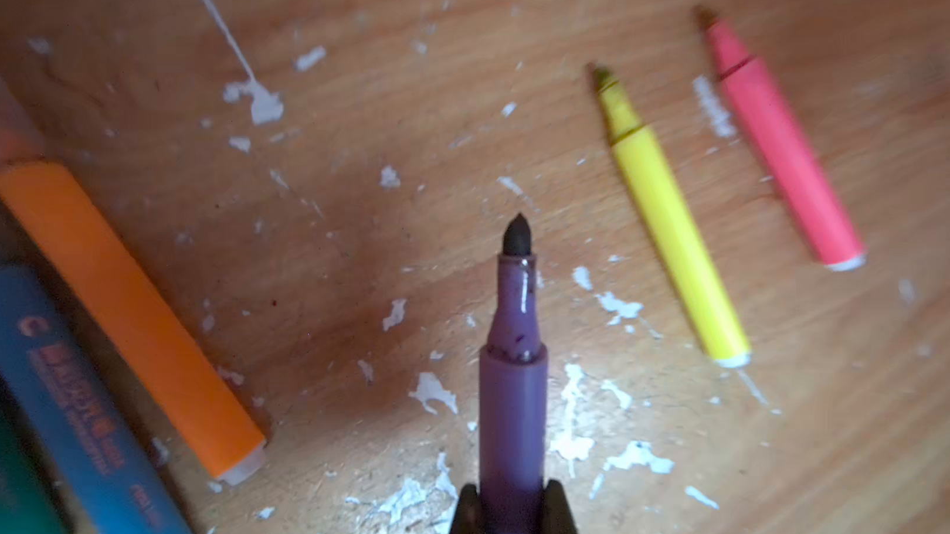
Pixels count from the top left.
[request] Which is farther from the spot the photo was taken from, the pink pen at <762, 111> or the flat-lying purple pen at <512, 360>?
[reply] It would be the pink pen.
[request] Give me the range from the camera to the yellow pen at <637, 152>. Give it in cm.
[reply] The yellow pen at <637, 152> sits about 14.9 cm away.
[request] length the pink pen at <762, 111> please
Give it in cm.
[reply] It measures roughly 12.5 cm.
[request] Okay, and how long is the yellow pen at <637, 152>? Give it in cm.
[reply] Probably 12.4 cm.
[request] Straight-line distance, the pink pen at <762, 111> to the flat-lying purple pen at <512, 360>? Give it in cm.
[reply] I get 15.7 cm.
